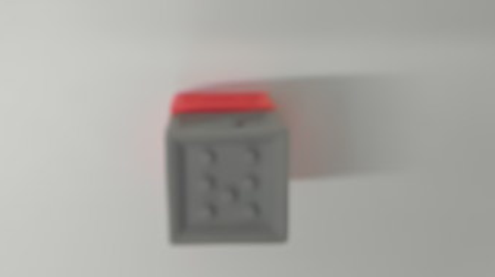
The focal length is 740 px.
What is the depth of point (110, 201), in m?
0.443
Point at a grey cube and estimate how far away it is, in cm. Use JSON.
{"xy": [229, 185], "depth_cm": 33.6}
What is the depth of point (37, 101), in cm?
43.0
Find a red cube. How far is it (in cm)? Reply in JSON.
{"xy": [222, 103], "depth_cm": 39.4}
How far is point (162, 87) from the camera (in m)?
0.426
